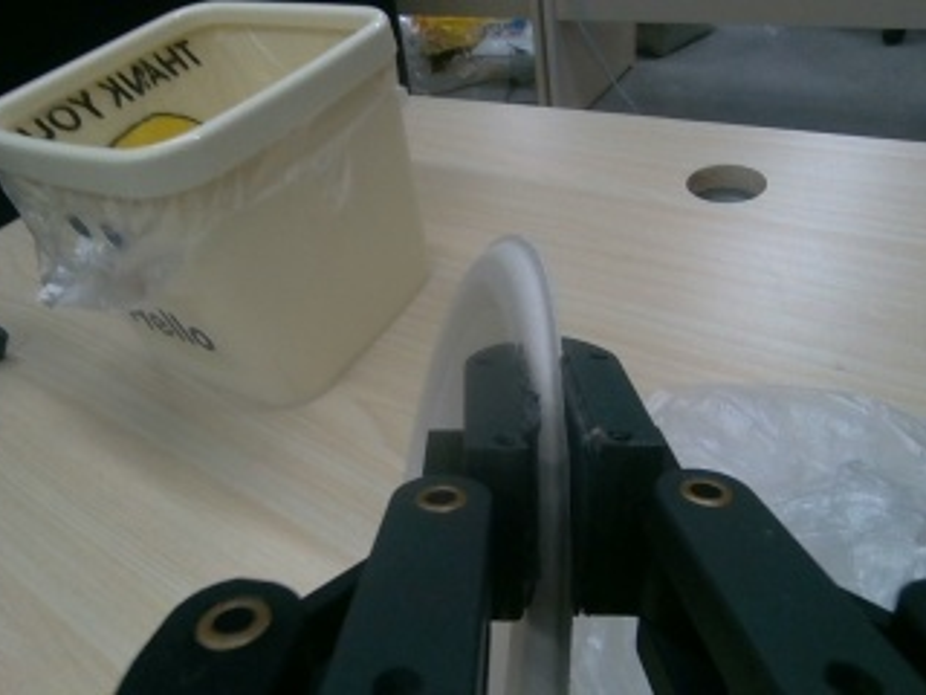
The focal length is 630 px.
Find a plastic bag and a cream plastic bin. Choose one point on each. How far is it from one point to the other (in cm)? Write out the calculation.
Plastic bag: pixel (904, 511), depth ≈ 19.3 cm
Cream plastic bin: pixel (198, 157), depth ≈ 23.0 cm
Gap in the image plane ≈ 26.3 cm
Depth gap = 23.0 - 19.3 = 3.7 cm
Distance = √(gap in the image plane² + depth gap²) = √(26.3² + 3.7²) = 26.6 cm
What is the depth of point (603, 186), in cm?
43.4
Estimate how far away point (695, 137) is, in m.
0.47
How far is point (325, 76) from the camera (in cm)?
26.7
